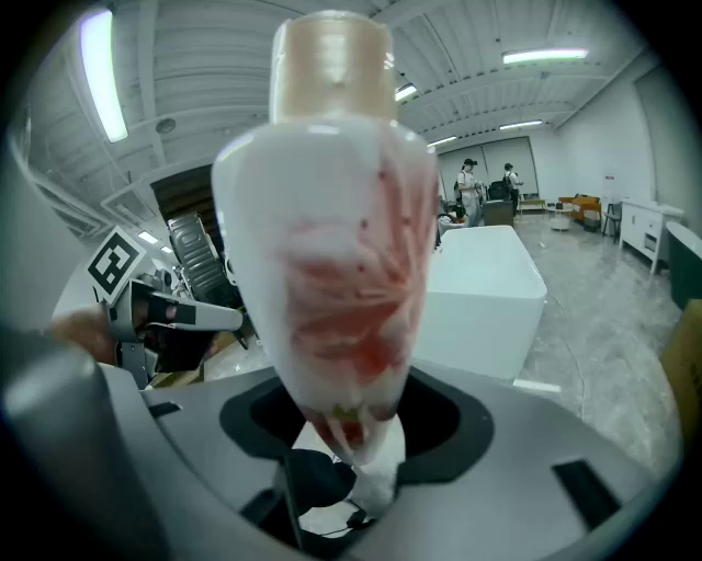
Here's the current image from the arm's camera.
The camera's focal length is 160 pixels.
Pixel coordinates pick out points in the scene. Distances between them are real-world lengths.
distance between pixel (x=453, y=227) and pixel (x=269, y=271) ... 4.53 m
pixel (x=454, y=266) z-depth ... 0.96 m
closer: pixel (x=452, y=165) or pixel (x=227, y=368) ... pixel (x=227, y=368)
camera-to-pixel (x=269, y=271) distance ... 0.05 m
pixel (x=452, y=165) distance from pixel (x=228, y=343) ... 8.35 m
Euclidean pixel (x=454, y=266)–pixel (x=420, y=132) ... 5.05 m
pixel (x=453, y=227) depth estimate ... 3.63 m
range to pixel (x=228, y=343) ... 2.08 m
